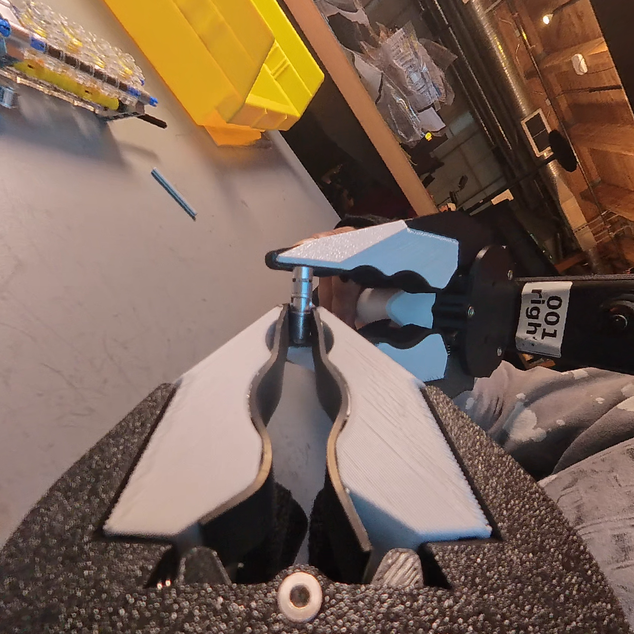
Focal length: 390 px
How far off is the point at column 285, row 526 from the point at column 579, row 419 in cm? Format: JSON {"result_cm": 29.1}
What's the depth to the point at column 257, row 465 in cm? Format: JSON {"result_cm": 7.2}
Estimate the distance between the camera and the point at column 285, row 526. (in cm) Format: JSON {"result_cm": 19.1}
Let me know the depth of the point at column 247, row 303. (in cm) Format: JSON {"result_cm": 28.7}
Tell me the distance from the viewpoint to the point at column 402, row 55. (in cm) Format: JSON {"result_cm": 64.8}
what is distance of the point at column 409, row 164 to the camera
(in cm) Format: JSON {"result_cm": 63.9}
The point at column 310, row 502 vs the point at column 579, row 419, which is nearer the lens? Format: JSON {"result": "point at column 310, row 502"}
